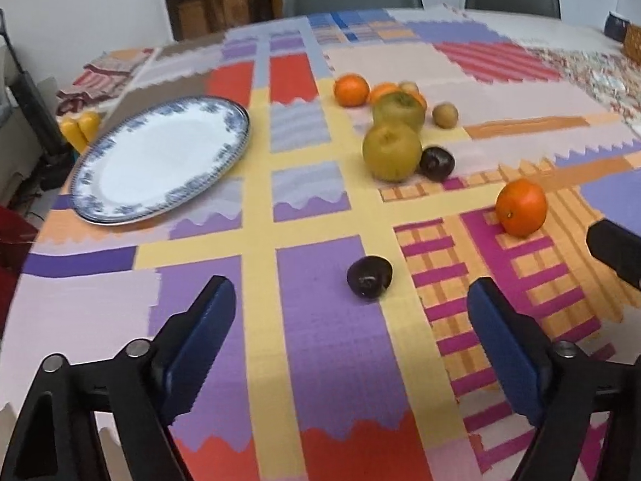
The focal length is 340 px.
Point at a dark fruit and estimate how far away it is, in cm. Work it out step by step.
Location: (368, 276)
Edges: (354, 292), (386, 259)
Size in the image = sqrt((386 - 354)^2 + (292 - 259)^2) = 46 px
Actual size: about 2.7 cm
Distance = focal length * actual size / size in the image = 340 * 2.7 / 46 = 20.0 cm
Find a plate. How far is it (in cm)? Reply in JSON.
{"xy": [164, 155], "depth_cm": 31.9}
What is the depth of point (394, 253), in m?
0.229
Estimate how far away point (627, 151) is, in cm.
31.3
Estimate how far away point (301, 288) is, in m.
0.211
